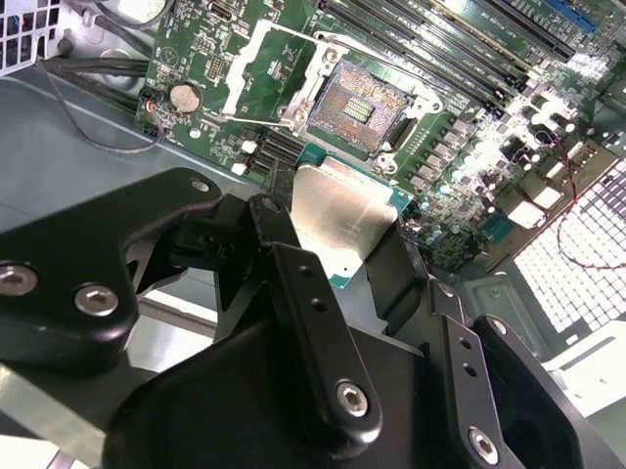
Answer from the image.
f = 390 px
Please tell me the depth of the cover seen at (x=242, y=68) as seen from the camera.
1) 26.5 centimeters
2) 38.0 centimeters
-> 1)
Quick check: how far is the spot at pixel (x=526, y=132) from the cover seen at (x=242, y=68)?
1) 5.1 centimeters
2) 21.1 centimeters
3) 10.3 centimeters
-> 2)
Find which of the spot at pixel (x=535, y=313) and the spot at pixel (x=493, y=408) lies farther from the camera.
1) the spot at pixel (x=535, y=313)
2) the spot at pixel (x=493, y=408)
-> 1)
Please give distance of the spot at pixel (x=115, y=107) from the spot at pixel (x=535, y=313).
1) 58.9 centimeters
2) 20.4 centimeters
3) 12.0 centimeters
4) 34.6 centimeters
-> 4)
If you measured straight from the spot at pixel (x=493, y=408) to the spot at pixel (x=241, y=133) with a ruler, what would you get?
1) 58.1 centimeters
2) 87.5 centimeters
3) 38.6 centimeters
4) 25.7 centimeters
-> 4)
Estimate how far from the lens the spot at pixel (x=115, y=107) is.
1) 29.7 centimeters
2) 17.7 centimeters
-> 1)
